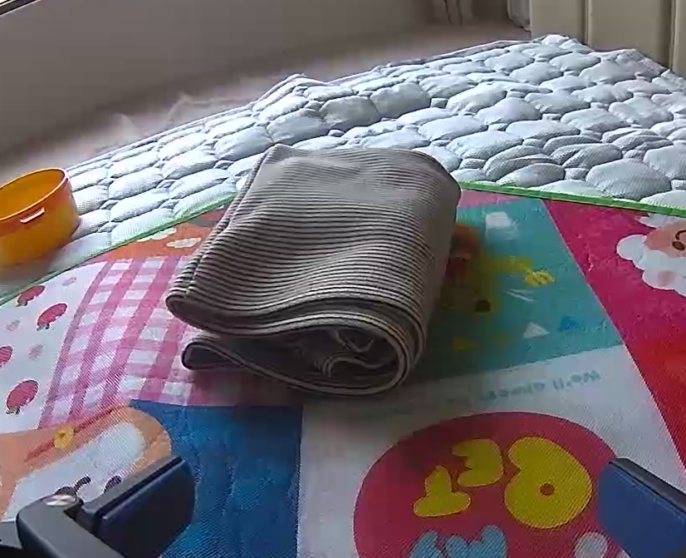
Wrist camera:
(1) nearer the camera? the surface at (565, 183) or the surface at (391, 8)
Solution: The surface at (565, 183).
(2) i need the depth for the surface at (572, 409)
(in cm)
Solution: 30.3 cm.
(3) Looking at this photo, what's the depth of the surface at (678, 432)? (in cm)
Solution: 27.5 cm.
(4) What is the depth value of the surface at (20, 44)? (in cm)
Solution: 141.4 cm.
(5) Depth estimate for the surface at (682, 116), please. (in cm)
Solution: 61.8 cm.
(6) Estimate the distance from the camera to the surface at (137, 50). (in cm)
Solution: 153.6 cm.
(7) The surface at (572, 409) and the surface at (137, 50): distance? (in cm)
Solution: 156.5 cm.
